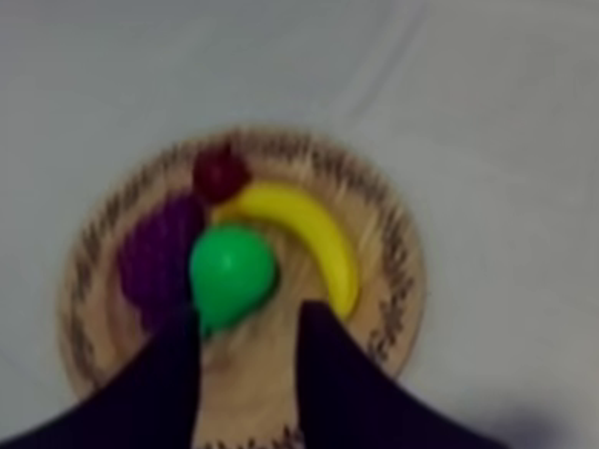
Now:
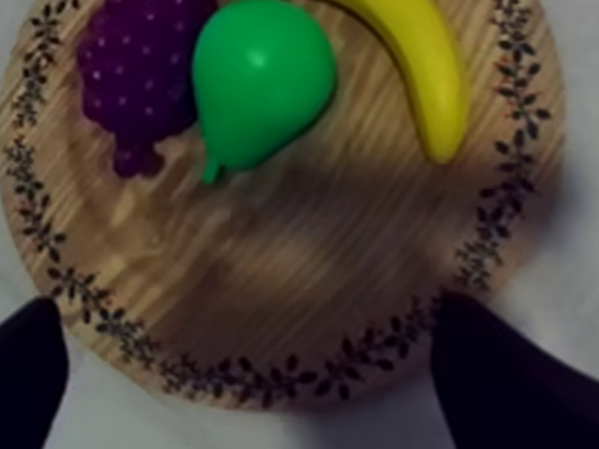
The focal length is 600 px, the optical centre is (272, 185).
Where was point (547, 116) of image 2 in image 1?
[413, 282]
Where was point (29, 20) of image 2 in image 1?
[80, 234]
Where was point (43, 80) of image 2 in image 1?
[88, 273]
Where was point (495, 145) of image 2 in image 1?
[379, 304]
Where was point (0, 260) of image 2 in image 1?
[56, 391]
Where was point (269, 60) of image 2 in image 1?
[235, 263]
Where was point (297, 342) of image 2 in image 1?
[254, 429]
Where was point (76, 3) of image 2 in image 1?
[112, 224]
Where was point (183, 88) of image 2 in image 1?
[184, 278]
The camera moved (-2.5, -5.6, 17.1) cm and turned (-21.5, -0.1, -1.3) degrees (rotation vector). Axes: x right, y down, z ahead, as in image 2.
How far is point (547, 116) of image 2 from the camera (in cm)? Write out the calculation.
Same point in image 1: (413, 282)
Lens distortion: too large to triangulate
Depth ≈ 25.8 cm
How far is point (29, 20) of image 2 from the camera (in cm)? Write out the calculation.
Same point in image 1: (80, 234)
Lens distortion: too large to triangulate
Depth ≈ 33.4 cm
